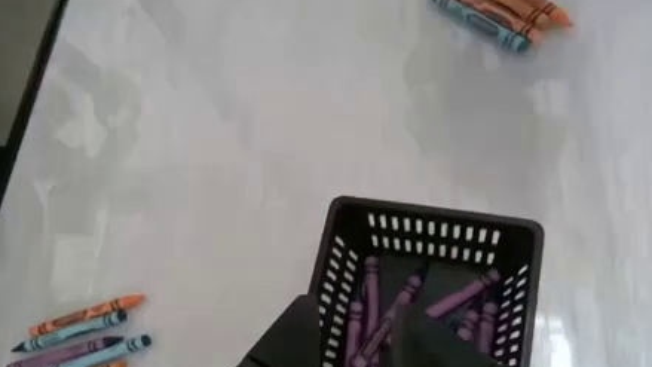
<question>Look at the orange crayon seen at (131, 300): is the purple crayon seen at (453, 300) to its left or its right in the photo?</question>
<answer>Right</answer>
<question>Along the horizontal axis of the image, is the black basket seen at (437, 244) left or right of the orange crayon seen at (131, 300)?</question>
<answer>Right</answer>
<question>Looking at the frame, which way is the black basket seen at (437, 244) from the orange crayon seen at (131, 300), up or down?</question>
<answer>Up</answer>
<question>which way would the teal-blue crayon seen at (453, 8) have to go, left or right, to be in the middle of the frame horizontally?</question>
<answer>Left</answer>
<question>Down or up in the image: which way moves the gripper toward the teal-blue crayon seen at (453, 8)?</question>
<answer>Up</answer>
